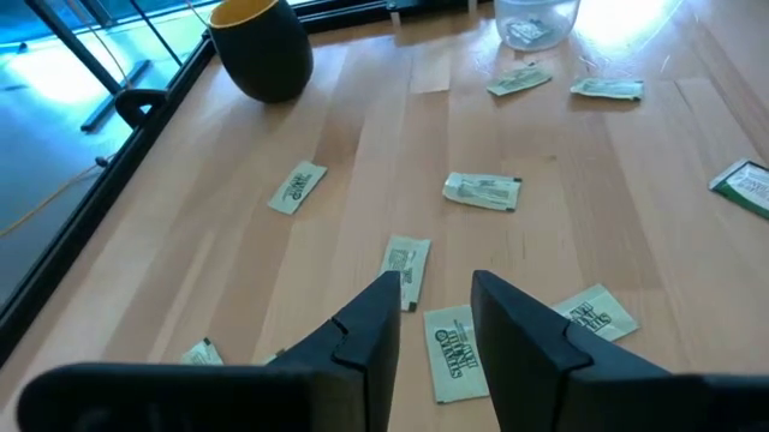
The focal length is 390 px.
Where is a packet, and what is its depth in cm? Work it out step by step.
Location: (454, 352)
Edges: (447, 307), (462, 400)
Size in pixels = √((462 - 447)² + (400 - 307)²) = 94 px
Real size ≈ 6.0 cm
Depth = focal length · real size / size in pixels = 390 · 6.0 / 94 = 24.9 cm
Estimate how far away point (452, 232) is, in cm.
31.3
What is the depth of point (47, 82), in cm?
307.0
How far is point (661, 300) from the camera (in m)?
0.24
